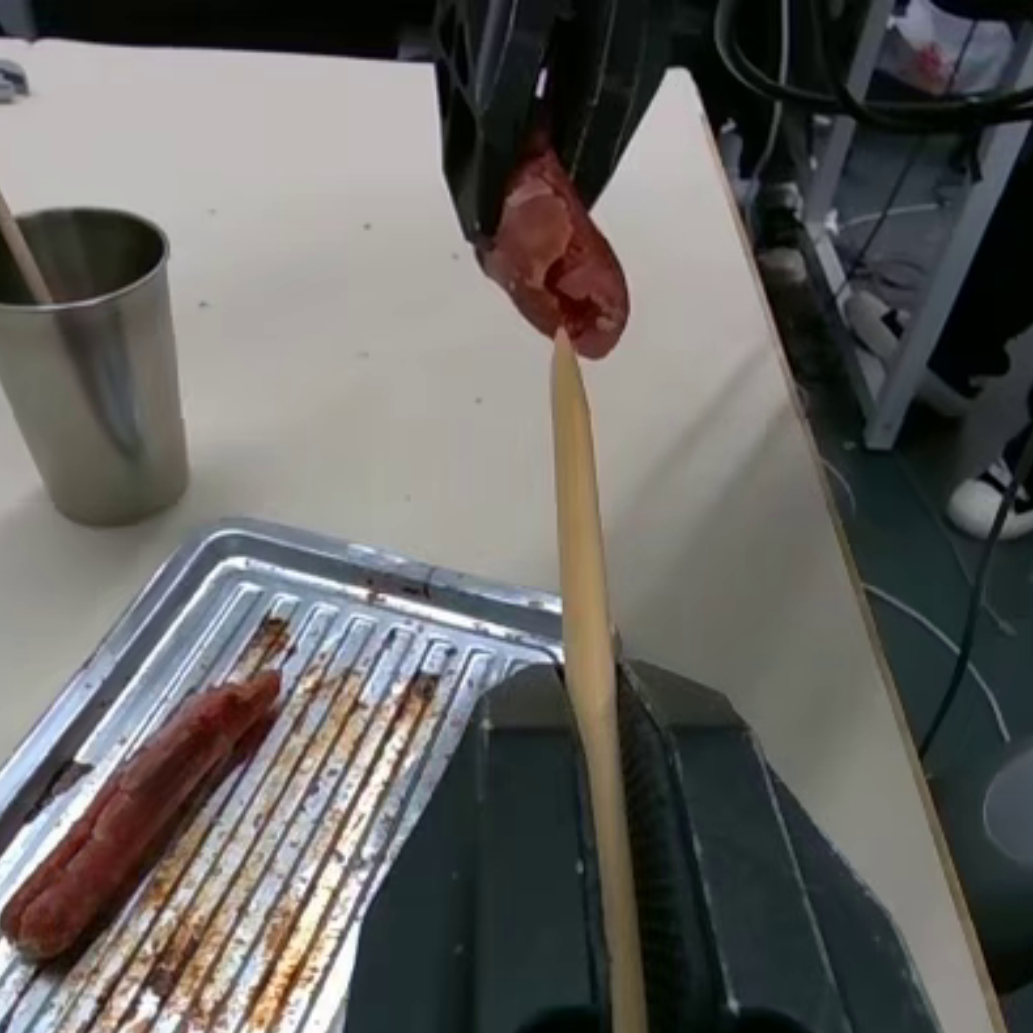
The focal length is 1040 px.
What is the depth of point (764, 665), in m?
0.318
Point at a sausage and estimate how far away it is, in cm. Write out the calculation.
Position in the image: (129, 822)
Edges: (21, 952), (246, 680)
Span in the image = √((246 − 21)² + (952 − 680)²) = 353 px
True span ≈ 8.8 cm
Distance from the camera = focal length × true span / span in the image = 1040 × 8.8 / 353 = 25.9 cm
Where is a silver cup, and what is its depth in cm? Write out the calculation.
Position in the image: (87, 364)
Edges: (51, 209), (81, 522)
Span in the image = √((81 − 51)² + (522 − 209)²) = 314 px
True span ≈ 9.8 cm
Distance from the camera = focal length × true span / span in the image = 1040 × 9.8 / 314 = 32.5 cm
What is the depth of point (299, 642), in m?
0.309
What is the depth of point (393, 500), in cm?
36.1
